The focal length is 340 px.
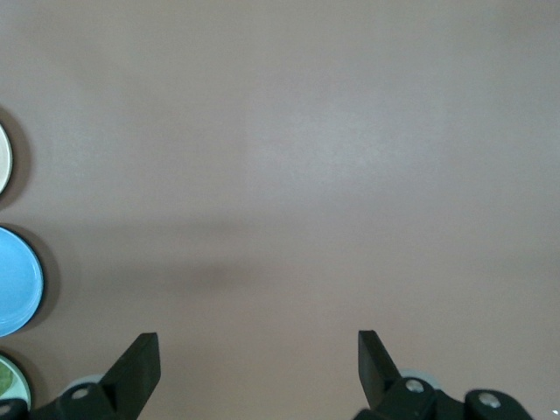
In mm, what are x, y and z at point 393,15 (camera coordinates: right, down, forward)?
(182, -321, 550)

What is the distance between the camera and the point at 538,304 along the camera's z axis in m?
0.605

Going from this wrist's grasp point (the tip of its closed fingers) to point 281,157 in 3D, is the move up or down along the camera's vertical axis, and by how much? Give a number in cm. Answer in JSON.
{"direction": "up", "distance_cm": 15.0}

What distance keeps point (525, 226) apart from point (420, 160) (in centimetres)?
22.3

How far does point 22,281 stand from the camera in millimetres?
585

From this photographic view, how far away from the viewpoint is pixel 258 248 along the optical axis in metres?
0.592

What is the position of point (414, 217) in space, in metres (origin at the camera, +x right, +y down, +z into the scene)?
(0.230, 0.011, 0.587)

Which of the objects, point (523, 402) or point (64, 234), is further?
point (523, 402)

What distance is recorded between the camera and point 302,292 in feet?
1.970

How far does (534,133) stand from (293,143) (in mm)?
411

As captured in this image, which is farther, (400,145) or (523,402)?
(523,402)

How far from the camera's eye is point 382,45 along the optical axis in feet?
1.821

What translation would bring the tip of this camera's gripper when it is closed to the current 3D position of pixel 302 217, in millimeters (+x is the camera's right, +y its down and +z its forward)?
(45, -49, 423)

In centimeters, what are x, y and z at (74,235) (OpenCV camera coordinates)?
(-36.2, 4.3, 58.7)

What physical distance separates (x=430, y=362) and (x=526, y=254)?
0.259 meters

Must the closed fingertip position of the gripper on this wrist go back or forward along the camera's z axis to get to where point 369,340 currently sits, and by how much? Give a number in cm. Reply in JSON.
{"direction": "back", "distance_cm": 2.9}

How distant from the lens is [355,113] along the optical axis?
1.863 feet

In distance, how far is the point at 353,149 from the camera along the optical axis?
57.4 cm

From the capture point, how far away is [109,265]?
0.593 m

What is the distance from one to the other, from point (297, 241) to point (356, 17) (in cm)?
38.3

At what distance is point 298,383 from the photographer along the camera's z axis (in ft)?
2.030

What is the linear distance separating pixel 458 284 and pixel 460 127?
27.6 cm

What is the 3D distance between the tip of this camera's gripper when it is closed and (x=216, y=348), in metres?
0.497

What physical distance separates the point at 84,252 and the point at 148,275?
0.388 feet
